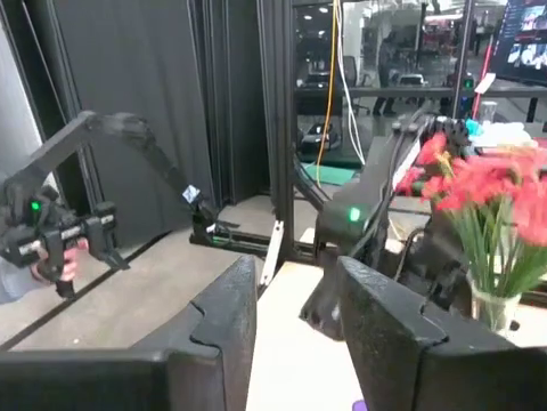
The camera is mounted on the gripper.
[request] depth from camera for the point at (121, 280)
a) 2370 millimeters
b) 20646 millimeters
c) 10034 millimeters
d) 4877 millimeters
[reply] a
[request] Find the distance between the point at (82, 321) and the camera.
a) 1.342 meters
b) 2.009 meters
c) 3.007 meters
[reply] b
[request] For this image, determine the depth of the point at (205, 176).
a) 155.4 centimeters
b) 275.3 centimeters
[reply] b
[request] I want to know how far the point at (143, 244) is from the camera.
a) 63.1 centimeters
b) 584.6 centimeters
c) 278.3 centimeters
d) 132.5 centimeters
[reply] c
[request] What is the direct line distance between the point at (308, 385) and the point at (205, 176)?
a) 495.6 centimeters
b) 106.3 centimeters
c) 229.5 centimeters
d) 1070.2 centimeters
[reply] c
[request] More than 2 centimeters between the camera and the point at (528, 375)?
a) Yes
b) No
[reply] a
